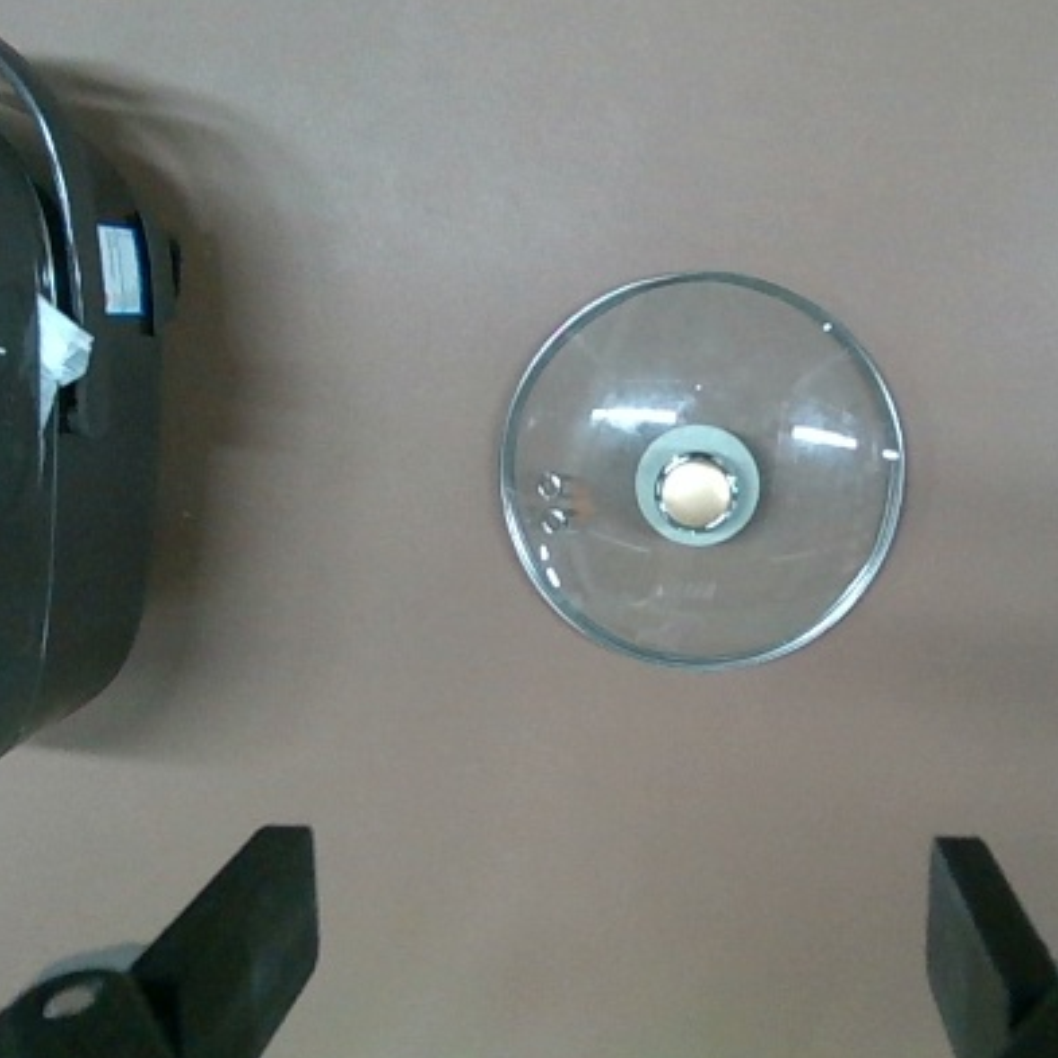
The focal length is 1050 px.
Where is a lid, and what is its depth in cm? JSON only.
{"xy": [701, 445], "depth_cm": 58.8}
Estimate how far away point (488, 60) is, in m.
0.597
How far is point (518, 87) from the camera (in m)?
0.599
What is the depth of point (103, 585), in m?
0.548
